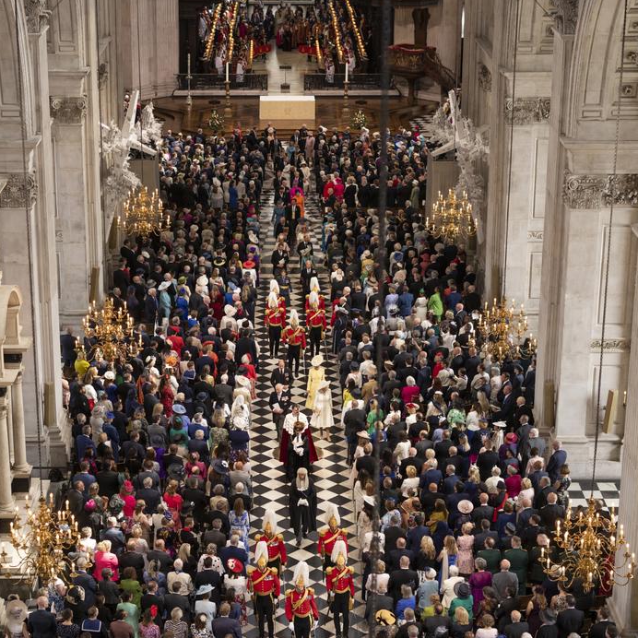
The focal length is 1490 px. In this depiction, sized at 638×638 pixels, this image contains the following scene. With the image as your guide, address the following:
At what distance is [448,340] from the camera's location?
27.3m

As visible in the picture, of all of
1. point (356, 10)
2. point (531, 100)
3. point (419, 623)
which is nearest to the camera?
point (419, 623)

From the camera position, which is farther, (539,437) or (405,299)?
(405,299)

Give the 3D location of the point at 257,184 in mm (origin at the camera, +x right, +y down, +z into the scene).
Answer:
(-1568, -3430, 38202)

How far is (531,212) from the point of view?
96.0ft

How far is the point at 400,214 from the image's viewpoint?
119 ft

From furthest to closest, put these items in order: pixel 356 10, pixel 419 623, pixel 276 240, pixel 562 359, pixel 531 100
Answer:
1. pixel 356 10
2. pixel 276 240
3. pixel 531 100
4. pixel 562 359
5. pixel 419 623

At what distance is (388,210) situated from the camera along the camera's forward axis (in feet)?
123

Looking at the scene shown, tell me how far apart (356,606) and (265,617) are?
1489mm

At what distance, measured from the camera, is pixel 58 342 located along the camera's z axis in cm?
2418

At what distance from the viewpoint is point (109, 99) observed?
113 feet

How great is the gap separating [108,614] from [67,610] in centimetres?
104

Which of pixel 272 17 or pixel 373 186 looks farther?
pixel 272 17

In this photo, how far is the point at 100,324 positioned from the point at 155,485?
6027mm

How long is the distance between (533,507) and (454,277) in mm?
9829

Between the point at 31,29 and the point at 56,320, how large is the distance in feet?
15.4

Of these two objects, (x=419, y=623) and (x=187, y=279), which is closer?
(x=419, y=623)

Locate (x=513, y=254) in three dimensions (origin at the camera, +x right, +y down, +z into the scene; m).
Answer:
(3.81, -1.25, 29.20)

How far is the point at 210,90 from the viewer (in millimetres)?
53718

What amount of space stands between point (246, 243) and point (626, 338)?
12.3m

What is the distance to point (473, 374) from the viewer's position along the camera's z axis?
25.9 metres

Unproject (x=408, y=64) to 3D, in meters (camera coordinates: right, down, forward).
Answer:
(3.00, -8.47, 49.87)

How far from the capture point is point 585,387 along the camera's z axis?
2376 cm
